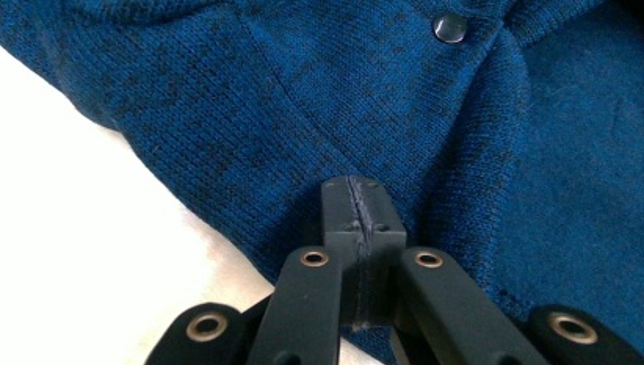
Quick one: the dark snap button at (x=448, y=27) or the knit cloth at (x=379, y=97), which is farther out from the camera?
the dark snap button
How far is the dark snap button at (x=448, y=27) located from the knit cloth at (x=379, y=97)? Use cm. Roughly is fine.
about 5 cm
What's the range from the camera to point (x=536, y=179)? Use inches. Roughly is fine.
about 5 in
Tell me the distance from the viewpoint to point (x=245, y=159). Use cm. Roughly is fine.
about 9 cm
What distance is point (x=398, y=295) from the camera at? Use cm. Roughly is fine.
about 8 cm
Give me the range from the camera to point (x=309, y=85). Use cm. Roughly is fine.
about 11 cm
